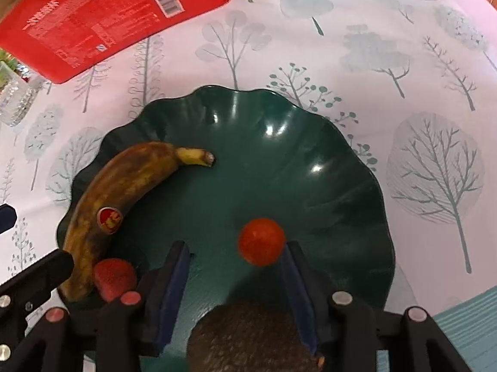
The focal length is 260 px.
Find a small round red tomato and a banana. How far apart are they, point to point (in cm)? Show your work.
Small round red tomato: pixel (262, 241), depth ≈ 14.0 cm
Banana: pixel (122, 202), depth ≈ 17.2 cm
Gap across the image ≈ 9.5 cm
Depth gap = 17.2 − 14.0 = 3.2 cm
Distance = √(gap across the image² + depth gap²) = √(9.5² + 3.2²) = 10.0 cm
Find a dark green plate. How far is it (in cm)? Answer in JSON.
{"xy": [342, 159], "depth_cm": 15.0}
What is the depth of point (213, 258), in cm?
16.6
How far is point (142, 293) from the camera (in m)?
0.08
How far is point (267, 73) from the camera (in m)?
0.21
